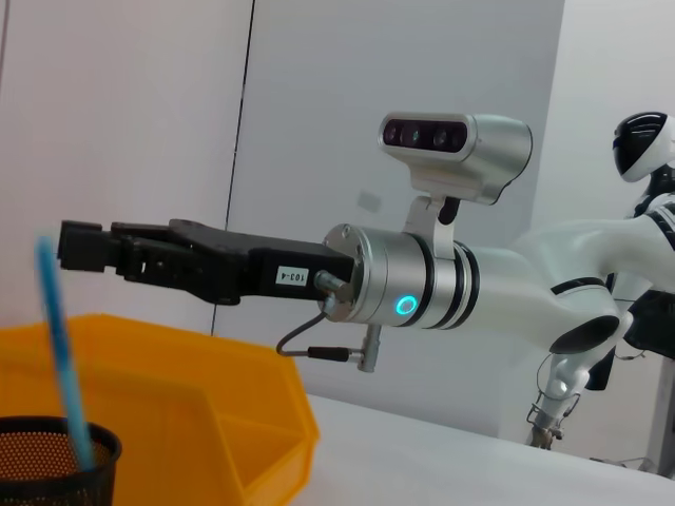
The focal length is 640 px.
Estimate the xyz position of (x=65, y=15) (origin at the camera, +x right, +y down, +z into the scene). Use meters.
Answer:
(-0.227, -0.207, 0.556)

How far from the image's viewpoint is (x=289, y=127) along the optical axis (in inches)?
33.58

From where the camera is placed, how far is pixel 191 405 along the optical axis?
0.38m

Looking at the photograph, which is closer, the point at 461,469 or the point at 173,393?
the point at 173,393

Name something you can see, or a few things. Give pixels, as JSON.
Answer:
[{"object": "scissors", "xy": [61, 358]}]

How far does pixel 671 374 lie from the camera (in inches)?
68.08

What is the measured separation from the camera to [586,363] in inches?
68.55

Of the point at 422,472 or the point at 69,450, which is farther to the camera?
the point at 422,472

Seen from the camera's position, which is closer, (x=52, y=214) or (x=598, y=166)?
(x=52, y=214)

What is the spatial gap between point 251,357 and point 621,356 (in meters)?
2.02

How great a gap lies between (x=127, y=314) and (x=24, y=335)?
233 mm

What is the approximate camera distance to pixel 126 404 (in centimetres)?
39.3

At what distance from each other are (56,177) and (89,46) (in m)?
0.12

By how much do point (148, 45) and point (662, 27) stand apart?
7.017ft

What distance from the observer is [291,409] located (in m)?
0.49

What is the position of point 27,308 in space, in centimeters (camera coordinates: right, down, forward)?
(-26.1, 4.5, 56.0)

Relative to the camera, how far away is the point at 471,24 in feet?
2.56

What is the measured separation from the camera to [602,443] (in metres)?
2.33
